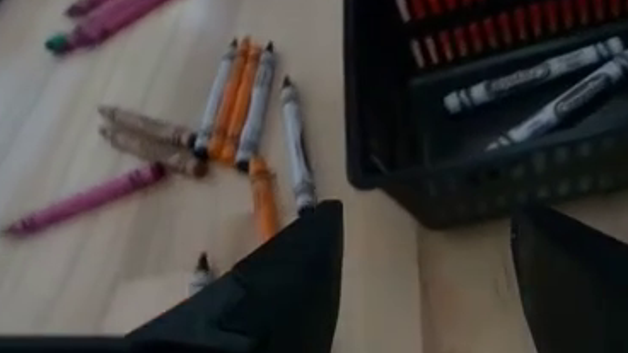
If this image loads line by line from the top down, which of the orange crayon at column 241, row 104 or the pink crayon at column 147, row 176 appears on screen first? The orange crayon.
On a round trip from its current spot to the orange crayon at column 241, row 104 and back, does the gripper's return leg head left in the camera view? No.
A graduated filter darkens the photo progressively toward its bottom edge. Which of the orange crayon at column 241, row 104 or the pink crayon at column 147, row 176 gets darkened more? The pink crayon.
